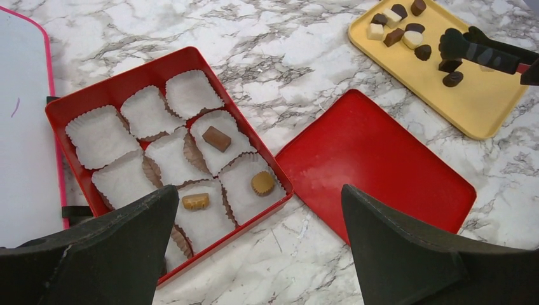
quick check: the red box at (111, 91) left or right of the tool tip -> The red box at (111, 91)? left.
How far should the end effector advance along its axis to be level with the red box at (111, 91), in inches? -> Approx. 8.6 inches.
